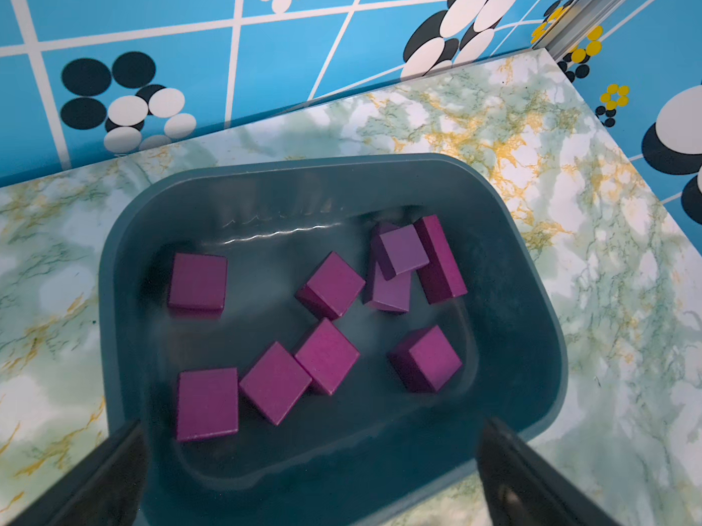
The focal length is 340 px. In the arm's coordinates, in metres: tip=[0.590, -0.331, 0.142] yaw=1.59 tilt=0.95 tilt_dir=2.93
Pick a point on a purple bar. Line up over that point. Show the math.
Purple bar: pixel (277, 380)
Going straight down, the gripper lands at: (243, 426)
Offset right in the picture ≈ 0.013 m
Offset up in the picture ≈ 0.022 m
Picture right, in the arm's axes = (cos(yaw), sin(yaw)) = (cos(1.59), sin(1.59)) = (-0.019, 1.000)
Picture up, in the arm's axes = (-sin(yaw), cos(yaw)) = (-1.000, -0.019)
Move = offset right × picture right + offset up × picture up = 0.013 × (-0.019, 1.000) + 0.022 × (-1.000, -0.019) = (-0.022, 0.013) m
Goal = tip + move = (0.590, -0.331) + (-0.022, 0.013) = (0.568, -0.318) m
Distance to move = √((-0.022)² + 0.013²) = 0.026 m
Lined up already (within 0.02 m)? 0.026 ≥ 0.02, so no
